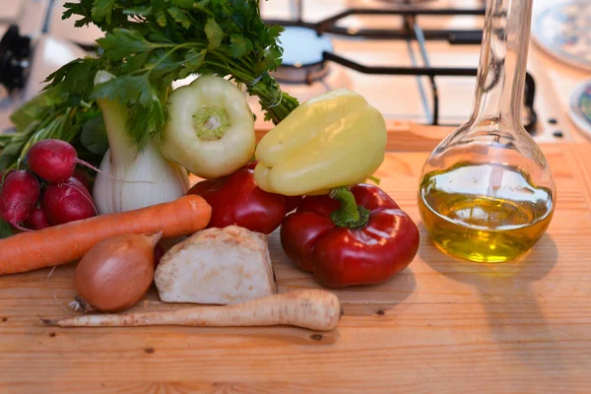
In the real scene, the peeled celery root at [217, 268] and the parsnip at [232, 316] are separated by 4 centimeters, point to point.
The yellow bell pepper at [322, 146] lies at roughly 76 centimeters from the camera.
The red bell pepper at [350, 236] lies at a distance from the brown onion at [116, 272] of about 16 centimeters.
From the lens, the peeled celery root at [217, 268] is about 74 centimeters away.
